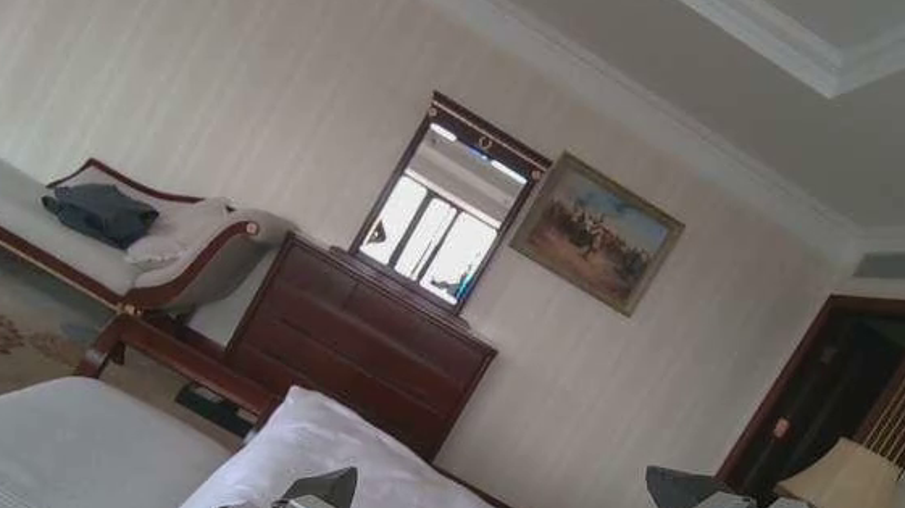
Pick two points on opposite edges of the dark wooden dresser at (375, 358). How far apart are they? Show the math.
Actual size ~ 113.0 cm
Endpoints: (258, 294), (463, 406)
Size in pixels = sqrt((463 - 258)**2 + (406 - 294)**2) = 234 px
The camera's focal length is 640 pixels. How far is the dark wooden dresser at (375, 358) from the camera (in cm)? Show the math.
Distance = focal length * actual size / size in pixels = 640 * 113.0 / 234 = 309.1 cm
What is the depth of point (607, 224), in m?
3.566
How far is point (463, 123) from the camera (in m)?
3.375
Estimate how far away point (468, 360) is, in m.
3.128
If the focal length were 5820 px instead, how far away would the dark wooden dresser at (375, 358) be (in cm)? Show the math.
Distance = focal length * actual size / size in pixels = 5820 * 113.0 / 234 = 2810.5 cm
